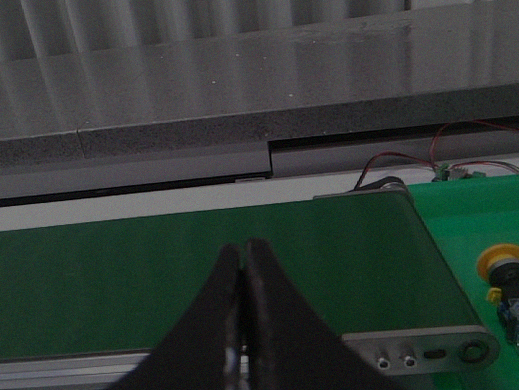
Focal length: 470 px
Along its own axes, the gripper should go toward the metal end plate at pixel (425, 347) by 4 inches to the right and 5 inches down.
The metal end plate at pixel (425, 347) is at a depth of 10 inches.
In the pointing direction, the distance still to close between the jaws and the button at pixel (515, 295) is 7 inches.
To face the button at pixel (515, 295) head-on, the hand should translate 7 inches to the right and 5 inches down.
